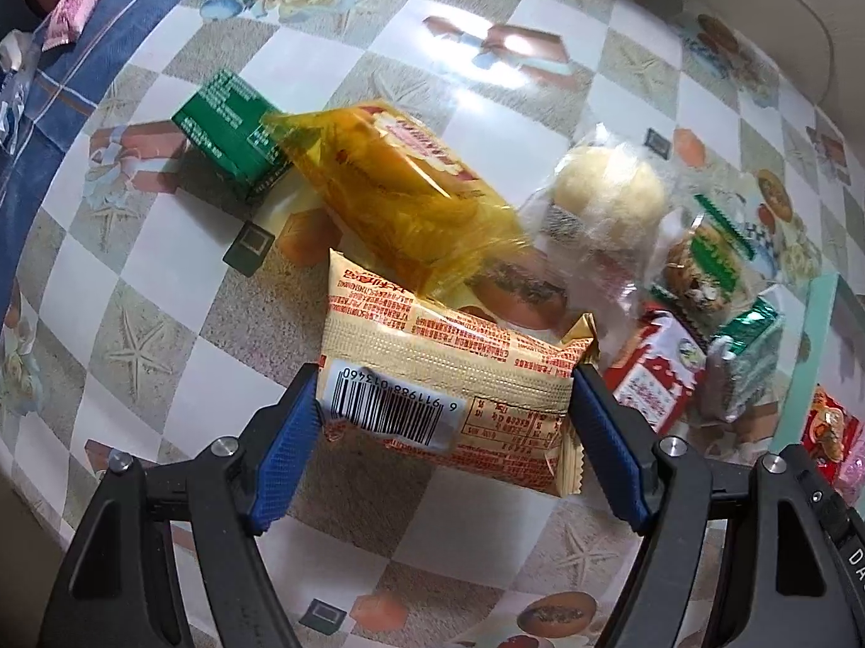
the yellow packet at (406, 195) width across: 5.1 centimeters.
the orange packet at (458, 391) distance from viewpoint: 10.6 centimeters.
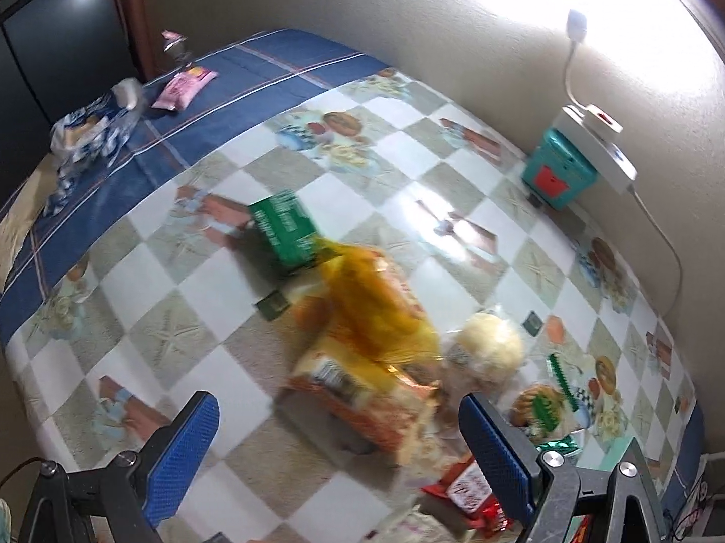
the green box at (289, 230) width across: 3.9 centimeters.
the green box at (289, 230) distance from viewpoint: 24.0 centimeters.
